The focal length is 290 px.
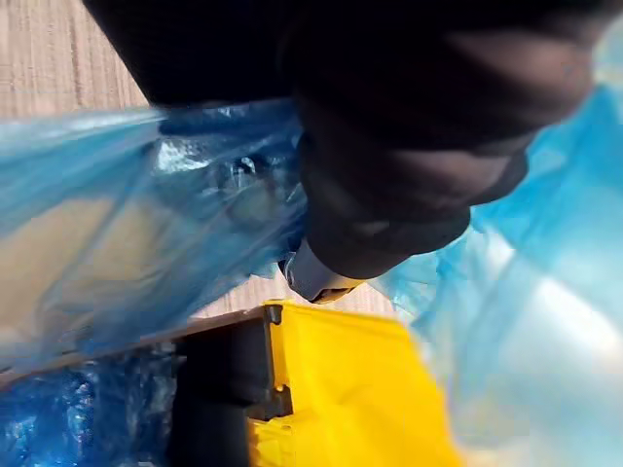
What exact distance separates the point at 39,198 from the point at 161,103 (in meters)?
0.092

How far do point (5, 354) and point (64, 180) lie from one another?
0.147 meters

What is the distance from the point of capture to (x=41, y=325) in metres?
0.193

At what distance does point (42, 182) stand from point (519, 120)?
0.178 metres

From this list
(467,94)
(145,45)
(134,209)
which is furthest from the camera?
(134,209)

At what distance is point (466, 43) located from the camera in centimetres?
5.6

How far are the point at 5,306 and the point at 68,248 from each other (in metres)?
0.058

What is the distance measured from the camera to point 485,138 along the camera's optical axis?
61mm

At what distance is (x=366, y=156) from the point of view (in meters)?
0.087

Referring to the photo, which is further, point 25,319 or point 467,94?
point 25,319

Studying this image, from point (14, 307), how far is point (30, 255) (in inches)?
1.84

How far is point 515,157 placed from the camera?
0.070 metres

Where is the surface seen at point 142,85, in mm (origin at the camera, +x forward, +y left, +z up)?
(99, 59, 53)

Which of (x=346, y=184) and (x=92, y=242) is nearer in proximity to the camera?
(x=346, y=184)

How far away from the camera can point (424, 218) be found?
0.084 meters

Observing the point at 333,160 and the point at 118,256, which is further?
the point at 118,256

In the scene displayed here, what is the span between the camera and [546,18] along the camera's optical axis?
52 millimetres

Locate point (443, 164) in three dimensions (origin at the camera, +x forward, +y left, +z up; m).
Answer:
(0.072, -0.030, 0.019)

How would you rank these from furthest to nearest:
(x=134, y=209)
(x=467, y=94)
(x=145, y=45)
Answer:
(x=134, y=209), (x=145, y=45), (x=467, y=94)

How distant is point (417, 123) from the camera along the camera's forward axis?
6.1 cm

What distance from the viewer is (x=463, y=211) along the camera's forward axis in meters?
0.086

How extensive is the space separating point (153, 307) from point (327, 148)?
0.187 m

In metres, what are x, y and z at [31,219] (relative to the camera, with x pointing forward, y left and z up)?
(0.141, 0.139, 0.011)
